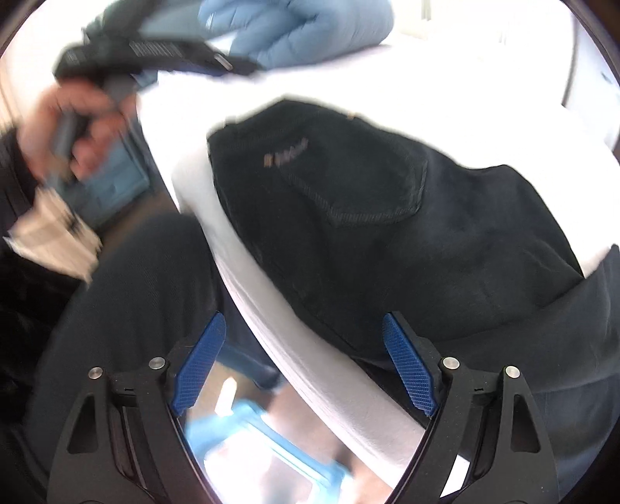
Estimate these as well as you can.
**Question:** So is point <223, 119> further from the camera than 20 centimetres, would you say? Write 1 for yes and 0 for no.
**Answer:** 1

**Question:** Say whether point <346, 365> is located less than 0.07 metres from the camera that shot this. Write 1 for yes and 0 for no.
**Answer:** 0

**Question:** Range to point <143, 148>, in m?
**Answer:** 0.811 metres.

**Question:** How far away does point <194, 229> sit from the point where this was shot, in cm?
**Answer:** 27.7 centimetres.

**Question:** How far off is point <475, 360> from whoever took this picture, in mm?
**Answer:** 150 millimetres.

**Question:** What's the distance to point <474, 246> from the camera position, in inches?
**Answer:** 7.9 inches.

